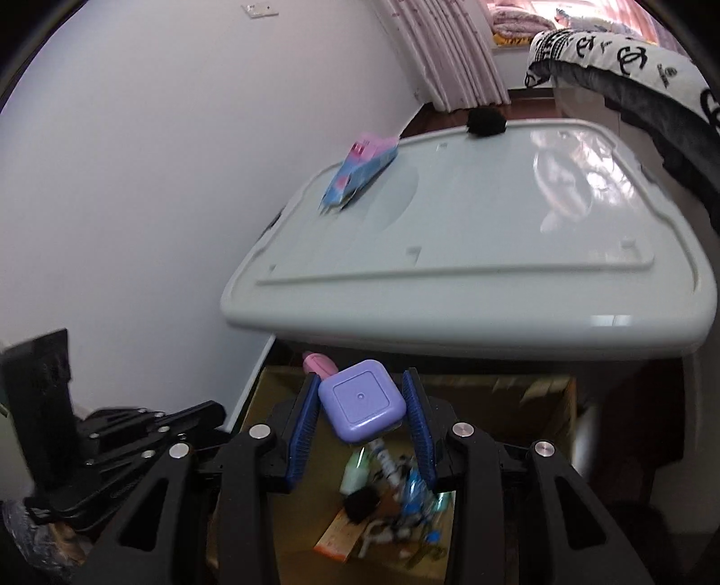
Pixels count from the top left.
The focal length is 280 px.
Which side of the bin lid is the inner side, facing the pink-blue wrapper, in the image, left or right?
left

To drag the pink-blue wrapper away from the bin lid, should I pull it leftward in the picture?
yes

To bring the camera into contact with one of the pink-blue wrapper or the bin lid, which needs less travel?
the bin lid

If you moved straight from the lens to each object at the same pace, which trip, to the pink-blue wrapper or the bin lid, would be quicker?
the bin lid

